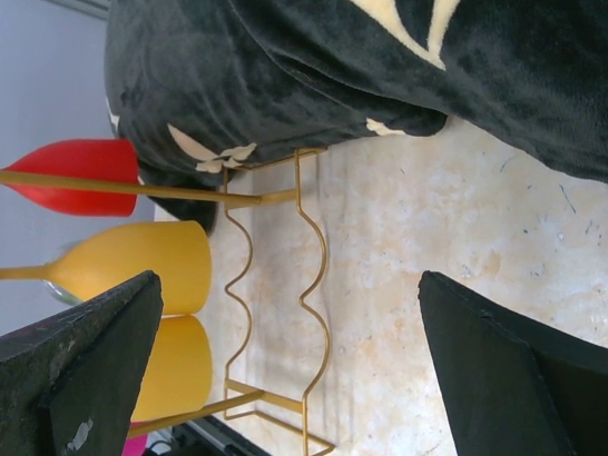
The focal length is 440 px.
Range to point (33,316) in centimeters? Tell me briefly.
In camera coordinates, point (33,316) has a depth of 78 centimeters.

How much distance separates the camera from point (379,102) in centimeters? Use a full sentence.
In this image, the depth of point (379,102) is roughly 35 centimeters.

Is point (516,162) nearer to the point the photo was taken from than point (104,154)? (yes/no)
yes

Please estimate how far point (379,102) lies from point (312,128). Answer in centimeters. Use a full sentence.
Measured point to point, point (379,102) and point (312,128) are 9 centimeters apart.

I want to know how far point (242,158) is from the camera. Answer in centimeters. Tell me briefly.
The scene depth at point (242,158) is 54 centimeters.

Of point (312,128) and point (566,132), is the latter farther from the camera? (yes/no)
no

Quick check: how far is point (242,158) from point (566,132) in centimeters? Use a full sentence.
Taking depth into account, point (242,158) and point (566,132) are 37 centimeters apart.

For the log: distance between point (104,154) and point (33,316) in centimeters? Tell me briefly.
Point (104,154) and point (33,316) sit about 52 centimeters from each other.

